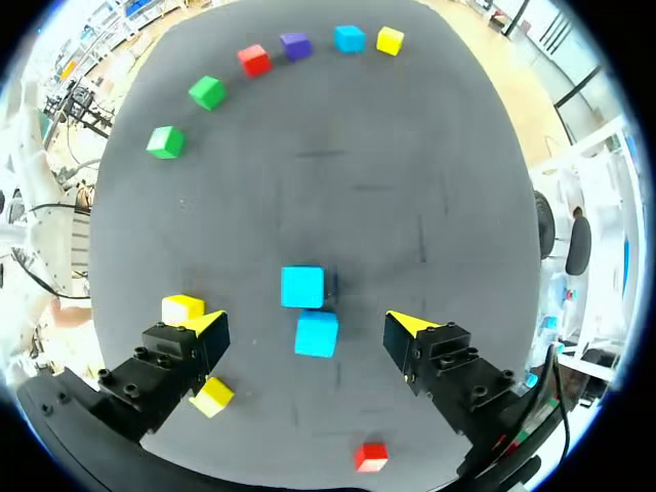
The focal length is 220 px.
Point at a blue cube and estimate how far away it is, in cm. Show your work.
Pixel: (301, 282)
Endpoints: (281, 287), (323, 287)
Span in the image = 323 - 281 = 42 px
Actual span ~ 3.1 cm
Distance from the camera = focal length * actual span / span in the image = 220 * 3.1 / 42 = 16.2 cm
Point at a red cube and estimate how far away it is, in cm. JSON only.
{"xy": [253, 58], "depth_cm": 18.3}
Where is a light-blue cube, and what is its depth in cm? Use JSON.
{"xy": [318, 327], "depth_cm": 15.1}
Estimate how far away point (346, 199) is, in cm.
19.0
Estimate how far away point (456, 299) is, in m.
0.176
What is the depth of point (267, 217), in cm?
19.2
